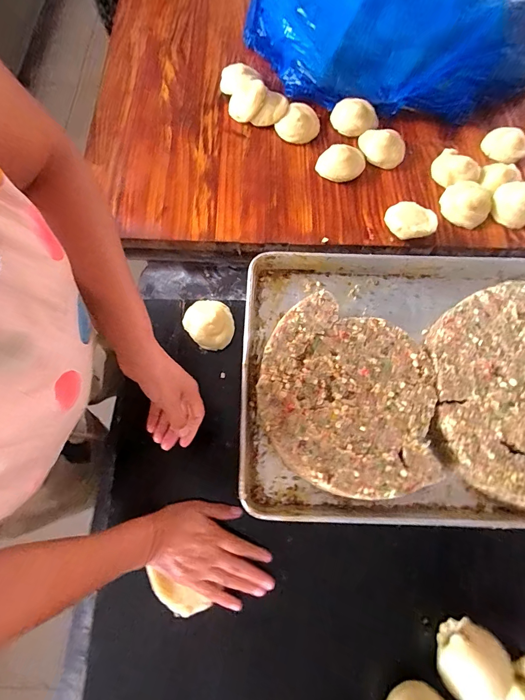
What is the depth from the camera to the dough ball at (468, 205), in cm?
60.7
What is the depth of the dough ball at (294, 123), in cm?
67.0
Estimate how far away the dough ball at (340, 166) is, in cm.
63.0
